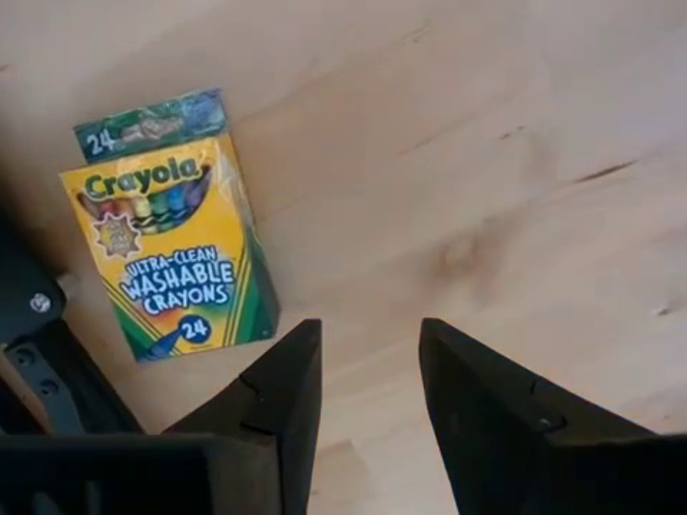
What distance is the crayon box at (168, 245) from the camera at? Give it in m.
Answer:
0.198 metres
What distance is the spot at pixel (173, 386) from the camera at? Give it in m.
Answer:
0.256 metres
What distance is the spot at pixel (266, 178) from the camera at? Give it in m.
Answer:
0.222 metres
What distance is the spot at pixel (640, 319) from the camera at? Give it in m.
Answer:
0.254 metres
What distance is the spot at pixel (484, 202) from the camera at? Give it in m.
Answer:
0.230 metres
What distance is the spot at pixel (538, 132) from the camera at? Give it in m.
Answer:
0.221 metres
